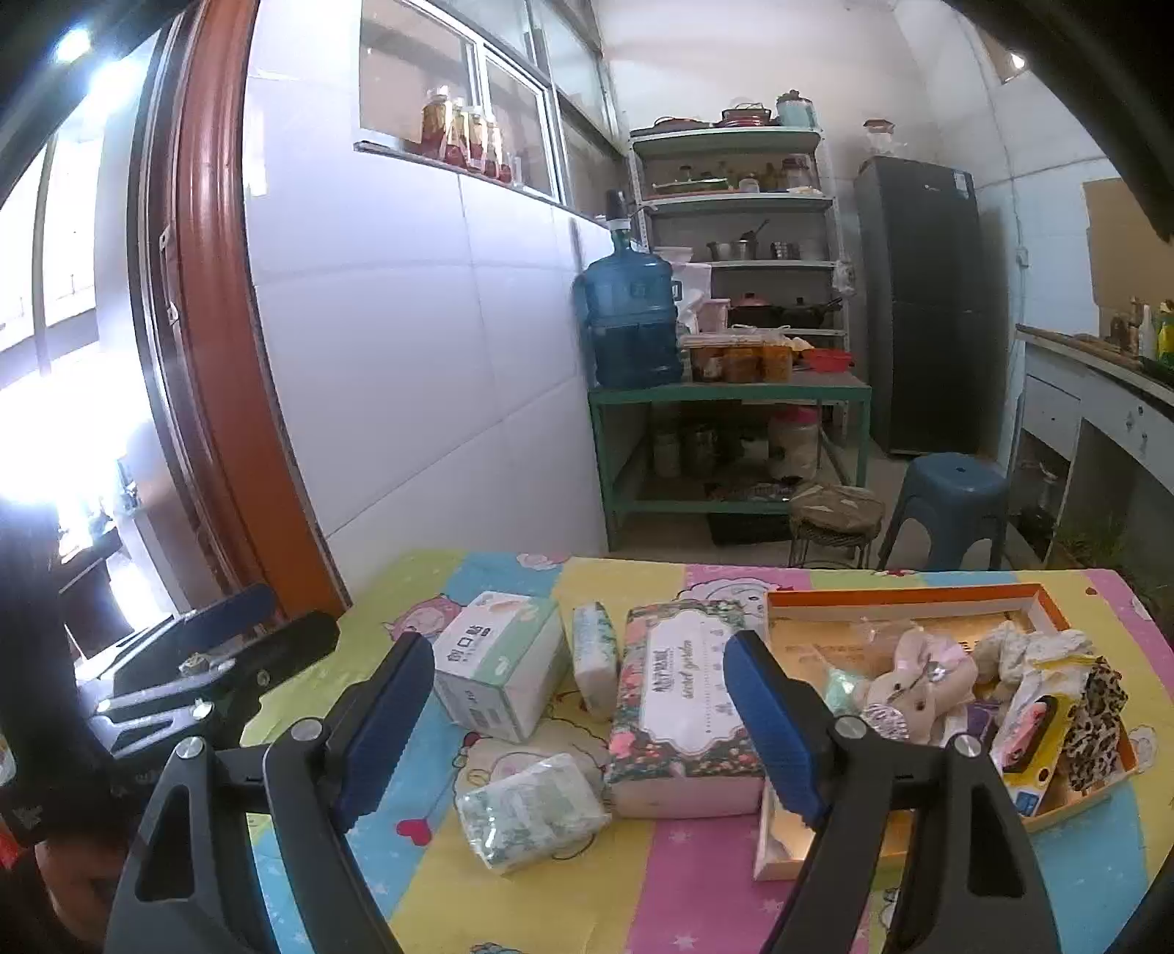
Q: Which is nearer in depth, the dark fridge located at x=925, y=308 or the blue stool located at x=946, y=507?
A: The blue stool is in front.
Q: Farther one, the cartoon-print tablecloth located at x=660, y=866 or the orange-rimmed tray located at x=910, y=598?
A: The orange-rimmed tray, I'd say.
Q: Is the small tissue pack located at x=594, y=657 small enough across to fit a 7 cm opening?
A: Yes
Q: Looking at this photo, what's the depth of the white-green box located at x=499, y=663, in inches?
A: The depth is 10.7 in.
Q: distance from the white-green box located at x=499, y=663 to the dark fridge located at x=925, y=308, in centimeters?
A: approx 227.4 cm
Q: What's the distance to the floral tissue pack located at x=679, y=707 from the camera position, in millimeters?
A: Roughly 228 mm.
